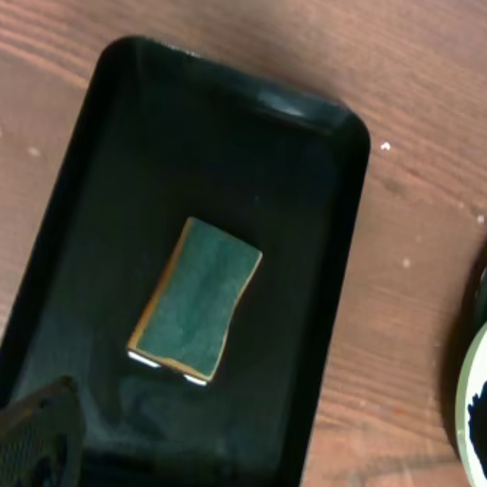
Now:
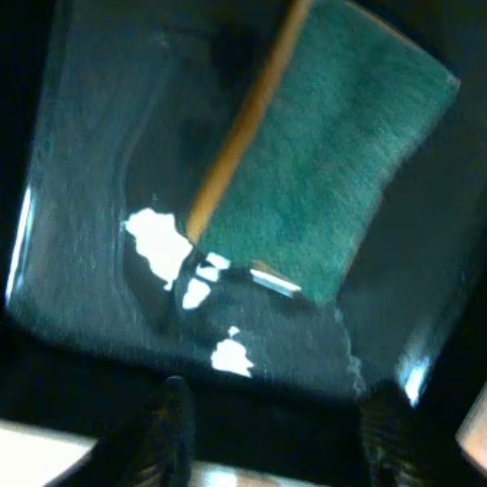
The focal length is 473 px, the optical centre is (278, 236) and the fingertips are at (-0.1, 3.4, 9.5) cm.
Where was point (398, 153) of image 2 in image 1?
[238, 288]
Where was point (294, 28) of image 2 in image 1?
[183, 236]
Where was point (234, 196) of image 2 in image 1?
[156, 317]
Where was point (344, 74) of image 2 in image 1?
[208, 255]
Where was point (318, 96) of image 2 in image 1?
[196, 265]
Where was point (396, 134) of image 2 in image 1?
[236, 280]
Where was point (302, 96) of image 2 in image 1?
[189, 266]
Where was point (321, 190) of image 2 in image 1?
[202, 312]
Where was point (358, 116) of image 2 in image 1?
[217, 273]
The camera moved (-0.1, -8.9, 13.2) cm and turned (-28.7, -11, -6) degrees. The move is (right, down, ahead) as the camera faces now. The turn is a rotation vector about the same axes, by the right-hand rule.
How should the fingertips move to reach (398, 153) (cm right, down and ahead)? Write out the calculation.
In image 1: (238, 288)
Lens distortion: small
With the camera's turn undone = (238, 288) rotated by (28.7, 11, 6) degrees = (339, 40)
Shift in y = 40 - 153 = -113 px
Pixels from centre = 40 - 236 = -196 px
Depth = (focal length · move down - pixels from centre · move ahead) / shift = (473 · (-8.9) - (-196) · 13.2) / (-113) = (-4209.7 - (-2587.2)) / (-113) = -1622.5 / (-113) = 14.4 cm
Right of the camera = (x - centre x) · depth / focal length = (398 - 278) · 14.4 / 473 = 3.7 cm
Down from the camera = (y - centre y) · depth / focal length = (153 - 236) · 14.4 / 473 = -2.5 cm
From the fingertips = (right, down, depth) - fingertips = (3.7, -2.5, 14.4) - (-0.1, 3.4, 9.5) = (3.8, -5.9, 4.9) cm
If I closed now, would that point be between the fingertips? no
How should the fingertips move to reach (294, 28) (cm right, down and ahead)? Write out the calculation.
In image 1: (183, 236)
Lens distortion: small
With the camera's turn undone = (183, 236) rotated by (28.7, 11, 6) degrees = (284, -27)
Shift in y = -27 - 28 = -55 px
Pixels from centre = -27 - 236 = -263 px
Depth = (focal length · move down - pixels from centre · move ahead) / shift = (473 · (-8.9) - (-263) · 13.2) / (-55) = (-4209.7 - (-3471.6)) / (-55) = -738.1 / (-55) = 13.4 cm
Right of the camera = (x - centre x) · depth / focal length = (294 - 278) · 13.4 / 473 = 0.5 cm
Down from the camera = (y - centre y) · depth / focal length = (28 - 236) · 13.4 / 473 = -5.9 cm
From the fingertips = (right, down, depth) - fingertips = (0.5, -5.9, 13.4) - (-0.1, 3.4, 9.5) = (0.6, -9.3, 3.9) cm
If I closed now, would that point be between the fingertips? no
